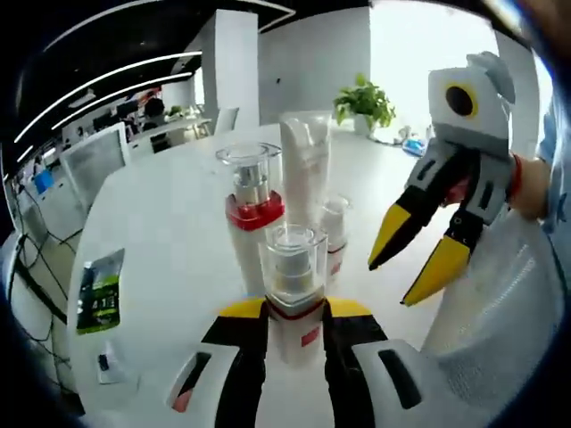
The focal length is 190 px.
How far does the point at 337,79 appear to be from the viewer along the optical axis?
7.375 ft

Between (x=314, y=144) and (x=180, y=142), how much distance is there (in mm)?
3869

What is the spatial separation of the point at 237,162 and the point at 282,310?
88mm

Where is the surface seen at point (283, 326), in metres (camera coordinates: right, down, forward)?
(-0.003, 0.063, 0.093)

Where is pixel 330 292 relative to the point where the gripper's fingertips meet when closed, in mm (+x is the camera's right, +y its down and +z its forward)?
(53, 43, 86)

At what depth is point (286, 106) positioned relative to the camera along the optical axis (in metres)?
3.075

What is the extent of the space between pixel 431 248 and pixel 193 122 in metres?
2.753

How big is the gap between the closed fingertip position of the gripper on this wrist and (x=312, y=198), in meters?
0.075

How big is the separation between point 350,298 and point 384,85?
270.2cm

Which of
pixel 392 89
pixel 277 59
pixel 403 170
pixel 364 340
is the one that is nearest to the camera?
pixel 364 340

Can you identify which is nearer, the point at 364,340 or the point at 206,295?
the point at 364,340

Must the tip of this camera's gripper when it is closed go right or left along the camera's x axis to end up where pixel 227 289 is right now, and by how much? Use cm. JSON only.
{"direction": "left", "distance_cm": 7.3}

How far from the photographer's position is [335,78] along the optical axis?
2.257m

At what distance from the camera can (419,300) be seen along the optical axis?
0.082 metres

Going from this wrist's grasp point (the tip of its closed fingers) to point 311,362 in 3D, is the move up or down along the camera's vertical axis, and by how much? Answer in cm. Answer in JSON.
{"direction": "down", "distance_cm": 9.3}

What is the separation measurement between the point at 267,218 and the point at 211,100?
3.090 m

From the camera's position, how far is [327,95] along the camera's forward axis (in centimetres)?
249.3

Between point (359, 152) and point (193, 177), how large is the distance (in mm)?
617

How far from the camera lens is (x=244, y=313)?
0.086m

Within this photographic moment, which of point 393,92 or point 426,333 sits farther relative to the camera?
point 393,92

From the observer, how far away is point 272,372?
13.2cm

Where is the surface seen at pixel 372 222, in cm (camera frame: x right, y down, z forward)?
(15.2, 1.5, 32.1)

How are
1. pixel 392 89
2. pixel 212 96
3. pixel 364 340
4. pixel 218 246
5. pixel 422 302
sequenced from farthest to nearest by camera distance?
pixel 212 96
pixel 392 89
pixel 218 246
pixel 422 302
pixel 364 340

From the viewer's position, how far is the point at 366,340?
6.1 centimetres

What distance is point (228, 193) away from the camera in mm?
409

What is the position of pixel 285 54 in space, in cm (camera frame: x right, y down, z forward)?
(-6.8, -288.5, 253.4)

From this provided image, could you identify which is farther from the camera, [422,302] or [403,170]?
[403,170]
